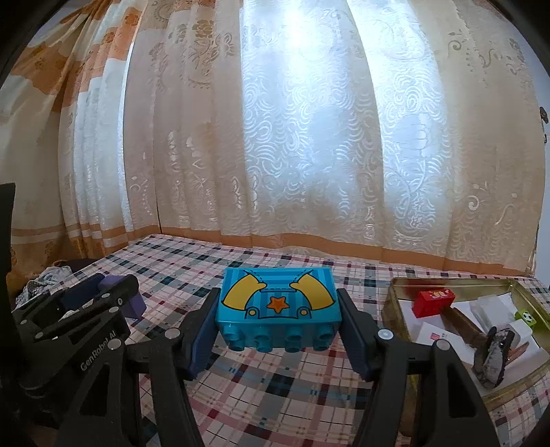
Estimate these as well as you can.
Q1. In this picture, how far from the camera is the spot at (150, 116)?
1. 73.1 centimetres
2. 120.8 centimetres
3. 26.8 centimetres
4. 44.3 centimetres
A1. 4

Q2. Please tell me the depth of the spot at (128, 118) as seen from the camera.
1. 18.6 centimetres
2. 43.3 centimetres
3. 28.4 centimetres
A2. 2

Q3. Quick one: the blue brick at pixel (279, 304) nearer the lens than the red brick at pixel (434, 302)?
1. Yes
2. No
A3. 1

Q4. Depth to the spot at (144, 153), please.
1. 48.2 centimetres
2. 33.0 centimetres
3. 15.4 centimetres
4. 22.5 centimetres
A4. 1

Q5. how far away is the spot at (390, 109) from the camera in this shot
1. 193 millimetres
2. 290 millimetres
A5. 2

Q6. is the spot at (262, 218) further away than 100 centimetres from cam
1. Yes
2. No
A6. 2

